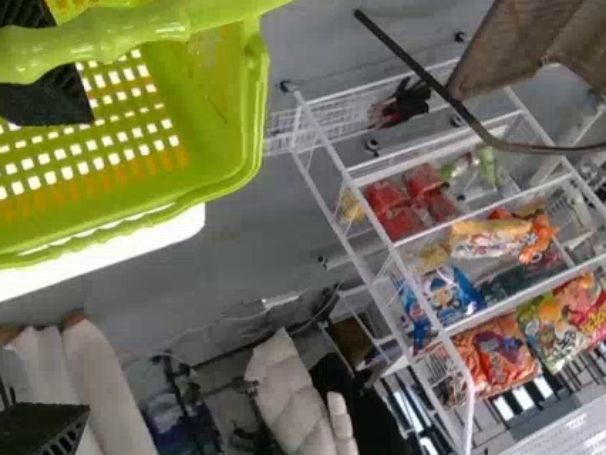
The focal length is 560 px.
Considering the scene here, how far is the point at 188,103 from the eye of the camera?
1.467ft

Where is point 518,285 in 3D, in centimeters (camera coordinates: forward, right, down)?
(197.7, 75.8, 20.5)

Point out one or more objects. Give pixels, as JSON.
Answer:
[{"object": "curved green plastic handle", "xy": [118, 36]}]

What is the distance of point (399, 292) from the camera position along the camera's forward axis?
1.676 m

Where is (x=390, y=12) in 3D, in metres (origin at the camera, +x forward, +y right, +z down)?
(1.794, 0.272, -0.671)

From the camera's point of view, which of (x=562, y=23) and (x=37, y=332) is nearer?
(x=562, y=23)

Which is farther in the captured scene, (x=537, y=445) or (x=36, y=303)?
(x=36, y=303)

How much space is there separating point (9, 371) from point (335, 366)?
1.883m

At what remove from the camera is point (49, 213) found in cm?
40.0

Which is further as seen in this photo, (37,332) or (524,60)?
(37,332)

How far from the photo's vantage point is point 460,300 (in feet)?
5.526

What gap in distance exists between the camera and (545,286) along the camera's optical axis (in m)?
1.634

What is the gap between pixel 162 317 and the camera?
2.884 meters

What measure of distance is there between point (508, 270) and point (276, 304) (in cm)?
168.0

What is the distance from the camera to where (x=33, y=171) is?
408 millimetres

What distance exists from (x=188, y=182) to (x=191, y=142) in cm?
3.5

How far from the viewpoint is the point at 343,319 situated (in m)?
4.062

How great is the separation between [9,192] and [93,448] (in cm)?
208.0
